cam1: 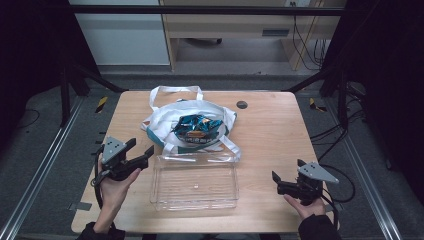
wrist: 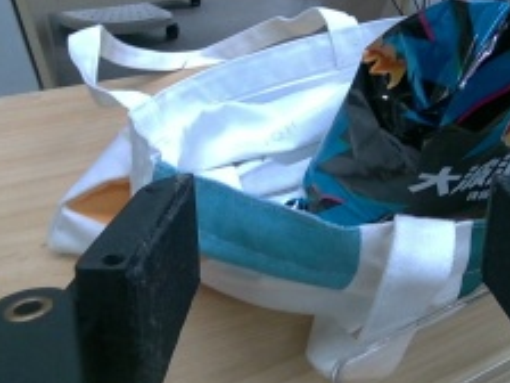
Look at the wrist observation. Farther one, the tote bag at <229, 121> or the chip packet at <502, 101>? tote bag
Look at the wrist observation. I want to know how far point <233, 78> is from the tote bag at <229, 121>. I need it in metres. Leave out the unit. 0.033
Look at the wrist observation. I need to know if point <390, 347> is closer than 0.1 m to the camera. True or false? False.
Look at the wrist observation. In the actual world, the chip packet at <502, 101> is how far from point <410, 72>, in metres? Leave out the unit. 0.040
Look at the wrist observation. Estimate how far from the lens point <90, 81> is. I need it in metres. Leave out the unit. 0.330
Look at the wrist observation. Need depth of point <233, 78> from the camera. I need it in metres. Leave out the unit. 0.366
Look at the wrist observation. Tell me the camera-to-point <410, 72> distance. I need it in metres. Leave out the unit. 0.211
